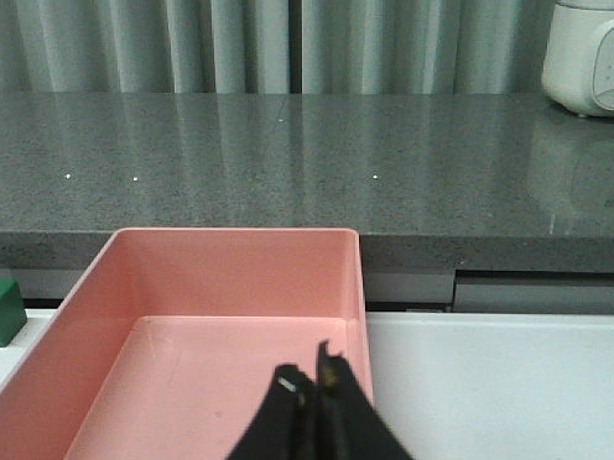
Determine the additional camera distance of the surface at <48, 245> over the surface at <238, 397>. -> Approximately 10.5cm.
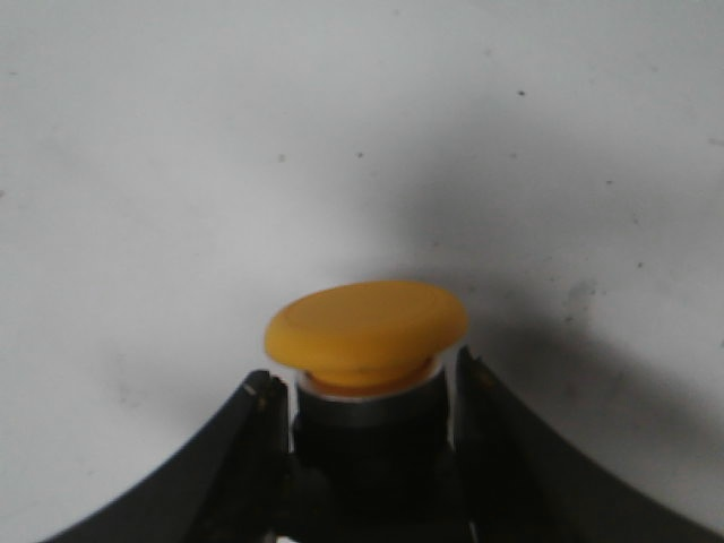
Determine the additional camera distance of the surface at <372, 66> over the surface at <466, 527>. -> Approximately 8.1cm.
